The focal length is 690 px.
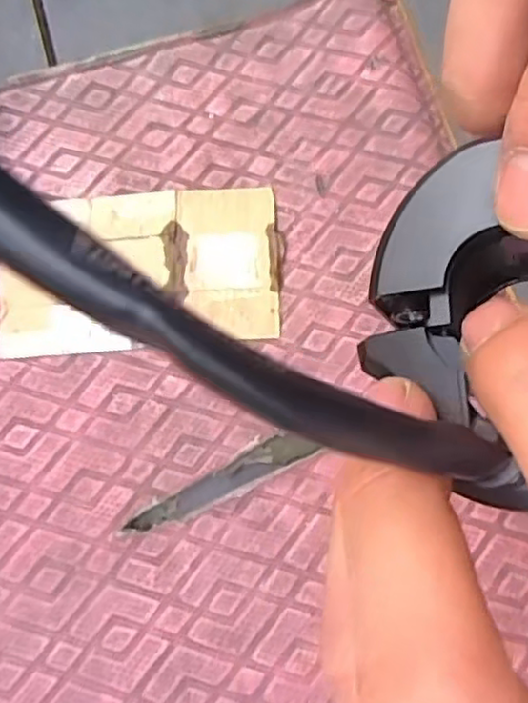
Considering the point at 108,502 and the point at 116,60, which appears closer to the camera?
the point at 108,502

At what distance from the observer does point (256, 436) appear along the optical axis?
1.751 feet

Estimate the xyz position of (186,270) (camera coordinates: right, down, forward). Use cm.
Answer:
(-6.2, -7.0, 57.5)

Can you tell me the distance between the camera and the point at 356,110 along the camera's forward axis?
592 millimetres

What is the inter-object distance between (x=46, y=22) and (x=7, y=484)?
1.379 feet

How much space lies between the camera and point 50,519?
547 mm

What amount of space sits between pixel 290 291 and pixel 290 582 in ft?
0.74

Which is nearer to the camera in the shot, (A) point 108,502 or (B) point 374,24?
(A) point 108,502

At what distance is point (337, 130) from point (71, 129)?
9.31 inches

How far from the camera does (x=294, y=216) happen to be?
0.58 m

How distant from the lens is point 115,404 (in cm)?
55.9

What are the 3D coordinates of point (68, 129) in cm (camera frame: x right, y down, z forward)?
(-17.2, -20.0, 61.4)

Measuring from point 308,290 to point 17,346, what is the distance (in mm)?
239

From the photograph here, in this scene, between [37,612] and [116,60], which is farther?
[116,60]

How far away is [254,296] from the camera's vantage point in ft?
1.86

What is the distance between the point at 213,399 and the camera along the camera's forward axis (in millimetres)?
555

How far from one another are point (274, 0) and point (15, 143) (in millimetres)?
271

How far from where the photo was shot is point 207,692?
50.6cm

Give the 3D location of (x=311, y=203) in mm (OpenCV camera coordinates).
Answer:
(42, -130, 584)

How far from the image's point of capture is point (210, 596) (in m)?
0.52

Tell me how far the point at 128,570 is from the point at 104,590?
22 millimetres
